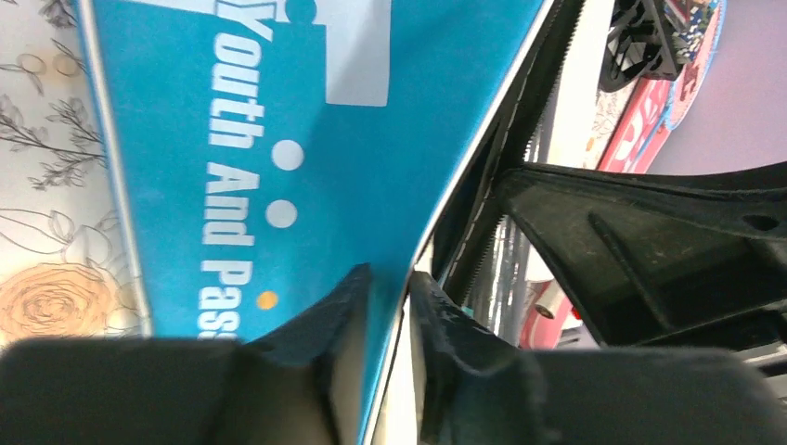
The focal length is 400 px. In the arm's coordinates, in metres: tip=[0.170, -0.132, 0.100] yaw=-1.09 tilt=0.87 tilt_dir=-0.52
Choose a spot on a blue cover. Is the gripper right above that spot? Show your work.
Blue cover: pixel (299, 125)
Spot straight below the gripper: (389, 277)
Offset right in the picture ≈ -0.005 m
Offset up in the picture ≈ 0.051 m
Picture right, in the arm's axes = (cos(yaw), sin(yaw)) = (cos(-1.09), sin(-1.09)) = (0.462, -0.887)
Picture up, in the arm's axes = (-sin(yaw), cos(yaw)) = (0.887, 0.462)
Move = offset right · picture right + offset up · picture up = -0.005 · (0.462, -0.887) + 0.051 · (0.887, 0.462) = (0.043, 0.028) m
Goal = tip + move = (0.170, -0.132) + (0.043, 0.028) = (0.213, -0.104) m
Length of the move = √(0.043² + 0.028²) = 0.051 m
Lined up (within 0.02 m)? 0.051 ≥ 0.02, so no
